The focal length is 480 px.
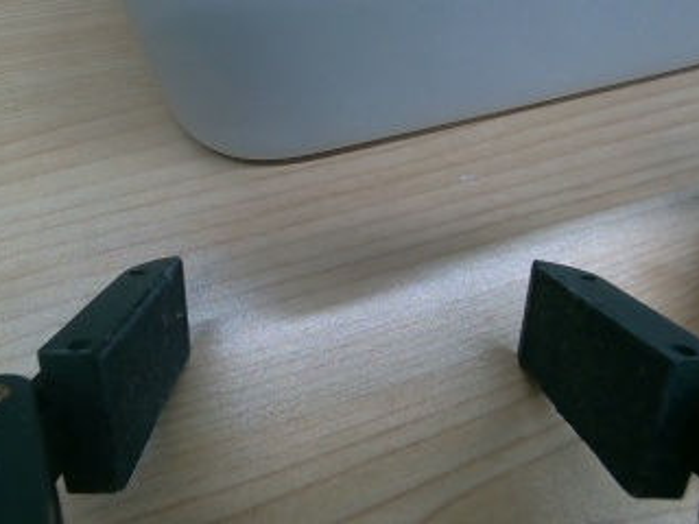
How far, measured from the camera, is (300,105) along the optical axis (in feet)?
0.362

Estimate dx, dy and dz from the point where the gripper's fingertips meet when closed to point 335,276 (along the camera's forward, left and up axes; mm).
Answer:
(1, 4, 4)

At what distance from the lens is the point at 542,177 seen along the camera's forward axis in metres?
0.134

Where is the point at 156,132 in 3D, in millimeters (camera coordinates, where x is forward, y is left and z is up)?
(132, 56, 38)

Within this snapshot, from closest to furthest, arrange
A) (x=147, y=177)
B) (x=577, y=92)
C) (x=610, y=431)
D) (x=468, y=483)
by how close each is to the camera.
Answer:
(x=610, y=431) → (x=468, y=483) → (x=147, y=177) → (x=577, y=92)

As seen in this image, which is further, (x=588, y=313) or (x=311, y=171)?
(x=311, y=171)

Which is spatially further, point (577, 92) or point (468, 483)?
point (577, 92)

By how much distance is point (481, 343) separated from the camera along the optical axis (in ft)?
0.360

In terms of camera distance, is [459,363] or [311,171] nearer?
[459,363]

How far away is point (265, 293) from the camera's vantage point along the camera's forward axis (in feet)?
0.365

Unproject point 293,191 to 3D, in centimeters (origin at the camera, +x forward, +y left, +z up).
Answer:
(12.6, 1.5, 1.9)

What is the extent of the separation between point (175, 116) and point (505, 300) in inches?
3.81

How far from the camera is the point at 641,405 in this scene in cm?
6.7

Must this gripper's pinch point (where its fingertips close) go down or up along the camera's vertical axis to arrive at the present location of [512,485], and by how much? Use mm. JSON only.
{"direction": "down", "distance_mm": 36}

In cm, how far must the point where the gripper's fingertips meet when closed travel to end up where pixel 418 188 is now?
3.6

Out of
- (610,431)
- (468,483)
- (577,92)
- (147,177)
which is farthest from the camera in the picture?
(577,92)

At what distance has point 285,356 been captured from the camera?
104mm

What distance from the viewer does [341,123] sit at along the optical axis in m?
0.121

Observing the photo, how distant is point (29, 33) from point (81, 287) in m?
0.101

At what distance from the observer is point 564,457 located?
9.9 cm

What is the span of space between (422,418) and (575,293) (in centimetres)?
4.1

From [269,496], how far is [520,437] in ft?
0.172

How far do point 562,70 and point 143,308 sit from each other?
0.409 ft

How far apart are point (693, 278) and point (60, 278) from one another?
0.506ft

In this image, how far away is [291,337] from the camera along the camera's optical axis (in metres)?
0.107

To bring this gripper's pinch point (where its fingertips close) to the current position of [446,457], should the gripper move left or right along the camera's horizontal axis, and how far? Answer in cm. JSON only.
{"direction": "right", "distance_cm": 1.9}

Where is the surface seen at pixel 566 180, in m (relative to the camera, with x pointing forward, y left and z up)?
(0.135, -0.059, 0.022)
